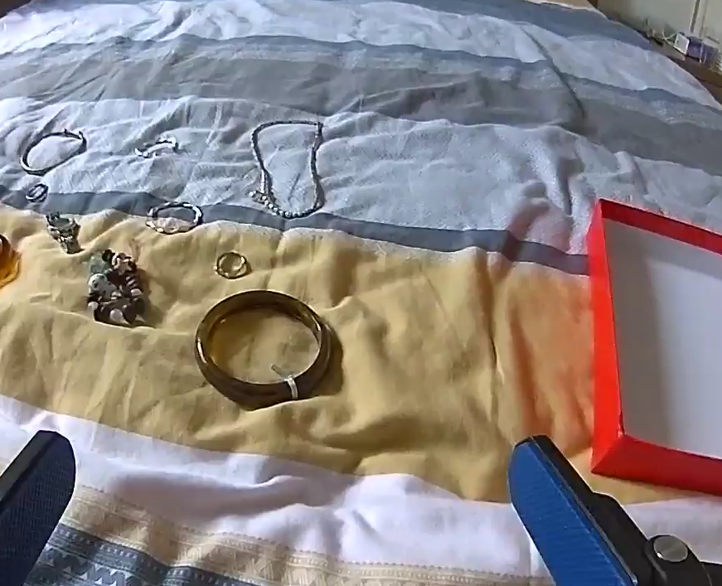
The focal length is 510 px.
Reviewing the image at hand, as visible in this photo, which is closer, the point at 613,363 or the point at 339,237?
the point at 613,363

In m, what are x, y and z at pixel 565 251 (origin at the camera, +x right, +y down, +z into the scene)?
(0.154, -0.030, 0.362)

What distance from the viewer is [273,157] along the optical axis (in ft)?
1.403

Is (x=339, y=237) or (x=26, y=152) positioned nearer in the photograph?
(x=339, y=237)

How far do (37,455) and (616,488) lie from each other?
0.257 m

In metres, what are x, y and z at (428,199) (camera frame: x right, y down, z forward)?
(0.054, -0.072, 0.393)

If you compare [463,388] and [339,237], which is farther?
[339,237]

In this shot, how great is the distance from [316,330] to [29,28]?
3.419ft

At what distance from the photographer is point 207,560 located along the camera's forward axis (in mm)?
187

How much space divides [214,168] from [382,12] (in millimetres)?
629

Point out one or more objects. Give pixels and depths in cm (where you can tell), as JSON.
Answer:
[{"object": "dark bangle", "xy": [264, 359]}, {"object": "bed", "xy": [364, 71], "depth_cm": 59.3}, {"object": "chain necklace", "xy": [290, 172]}, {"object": "red box", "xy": [612, 354], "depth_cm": 25.1}]

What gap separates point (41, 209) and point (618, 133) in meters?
0.602

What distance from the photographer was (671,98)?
2.155 feet

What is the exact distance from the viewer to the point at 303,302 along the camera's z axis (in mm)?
305

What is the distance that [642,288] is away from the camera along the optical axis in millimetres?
342

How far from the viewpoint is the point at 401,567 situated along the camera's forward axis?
0.192m

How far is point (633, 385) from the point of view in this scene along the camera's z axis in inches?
11.09

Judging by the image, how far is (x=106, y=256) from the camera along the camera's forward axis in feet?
1.019
